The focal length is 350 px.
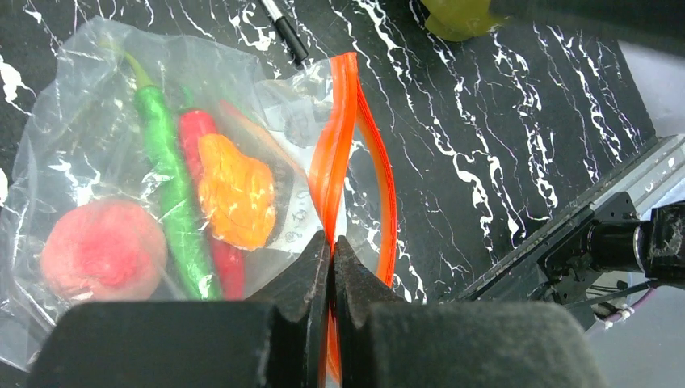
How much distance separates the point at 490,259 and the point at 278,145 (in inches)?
10.53

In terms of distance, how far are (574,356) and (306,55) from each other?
0.333 m

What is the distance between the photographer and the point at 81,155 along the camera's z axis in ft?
0.843

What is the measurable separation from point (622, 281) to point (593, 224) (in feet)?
0.301

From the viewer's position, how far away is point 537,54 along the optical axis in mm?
457

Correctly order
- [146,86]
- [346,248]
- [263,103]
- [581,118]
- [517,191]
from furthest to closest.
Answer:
[581,118] > [517,191] > [263,103] > [146,86] > [346,248]

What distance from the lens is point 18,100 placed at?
248 mm

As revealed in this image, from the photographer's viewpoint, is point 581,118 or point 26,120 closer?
point 26,120

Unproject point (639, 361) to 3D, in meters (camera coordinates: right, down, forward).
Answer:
(0.415, 0.225, 0.473)

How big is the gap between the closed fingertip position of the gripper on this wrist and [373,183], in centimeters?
20.5

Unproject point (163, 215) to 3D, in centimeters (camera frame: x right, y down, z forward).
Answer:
(-12.9, 1.3, 25.9)

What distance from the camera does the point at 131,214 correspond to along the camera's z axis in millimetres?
252

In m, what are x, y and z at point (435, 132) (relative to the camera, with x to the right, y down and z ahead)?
(0.109, -0.072, 0.382)

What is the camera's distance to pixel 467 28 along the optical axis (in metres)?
0.364

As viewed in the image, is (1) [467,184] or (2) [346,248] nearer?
(2) [346,248]

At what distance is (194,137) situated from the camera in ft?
0.899

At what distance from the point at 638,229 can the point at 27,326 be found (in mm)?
577

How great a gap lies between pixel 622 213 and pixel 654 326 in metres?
0.171

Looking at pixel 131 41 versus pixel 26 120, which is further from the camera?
pixel 131 41

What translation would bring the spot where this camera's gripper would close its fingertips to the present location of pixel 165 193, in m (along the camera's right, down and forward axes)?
(-0.127, -0.022, 0.113)

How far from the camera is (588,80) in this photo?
49.1cm

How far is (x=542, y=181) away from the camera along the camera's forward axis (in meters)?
0.436

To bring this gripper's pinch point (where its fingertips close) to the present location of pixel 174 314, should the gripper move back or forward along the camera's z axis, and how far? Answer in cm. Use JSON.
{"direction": "back", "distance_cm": 11.5}

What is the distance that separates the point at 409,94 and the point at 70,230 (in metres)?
0.323

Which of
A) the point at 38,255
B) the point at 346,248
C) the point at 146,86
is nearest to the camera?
the point at 346,248

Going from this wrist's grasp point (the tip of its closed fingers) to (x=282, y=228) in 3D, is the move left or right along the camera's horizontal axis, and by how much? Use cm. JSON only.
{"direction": "left", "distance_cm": 4.0}

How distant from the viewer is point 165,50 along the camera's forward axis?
288 millimetres
